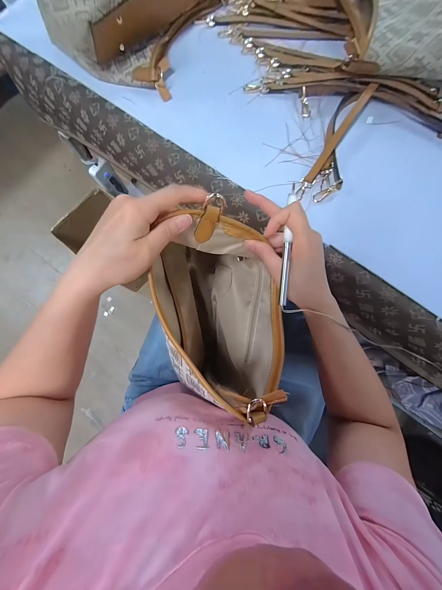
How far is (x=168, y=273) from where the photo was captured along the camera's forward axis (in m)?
0.303

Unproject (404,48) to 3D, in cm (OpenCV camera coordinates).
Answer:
(29.7, -39.8, 35.3)

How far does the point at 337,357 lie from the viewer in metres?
0.291

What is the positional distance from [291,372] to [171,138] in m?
0.484

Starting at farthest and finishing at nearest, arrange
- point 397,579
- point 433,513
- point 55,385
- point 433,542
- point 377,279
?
point 433,513, point 377,279, point 55,385, point 433,542, point 397,579

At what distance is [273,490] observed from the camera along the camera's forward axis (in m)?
0.190

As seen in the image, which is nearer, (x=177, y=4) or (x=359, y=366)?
(x=359, y=366)

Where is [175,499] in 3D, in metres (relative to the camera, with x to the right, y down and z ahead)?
(-0.035, 0.156, 0.168)

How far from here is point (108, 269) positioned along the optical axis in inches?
8.09

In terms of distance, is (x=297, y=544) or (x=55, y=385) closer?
(x=297, y=544)

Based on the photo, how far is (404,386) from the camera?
0.515 meters

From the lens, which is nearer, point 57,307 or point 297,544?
point 297,544

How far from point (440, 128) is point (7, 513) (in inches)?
28.51

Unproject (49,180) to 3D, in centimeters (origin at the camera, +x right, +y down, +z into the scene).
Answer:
(-93.9, -62.6, 120.1)

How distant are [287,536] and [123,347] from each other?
3.461ft

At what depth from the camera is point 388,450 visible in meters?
0.284

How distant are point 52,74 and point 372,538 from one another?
2.631 ft

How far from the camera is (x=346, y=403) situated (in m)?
0.305

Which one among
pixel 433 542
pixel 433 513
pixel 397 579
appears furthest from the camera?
pixel 433 513

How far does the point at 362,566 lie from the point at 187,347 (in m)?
0.246

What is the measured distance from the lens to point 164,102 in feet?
1.348

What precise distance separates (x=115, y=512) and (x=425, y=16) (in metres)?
0.775

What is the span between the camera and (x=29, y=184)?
46.11 inches
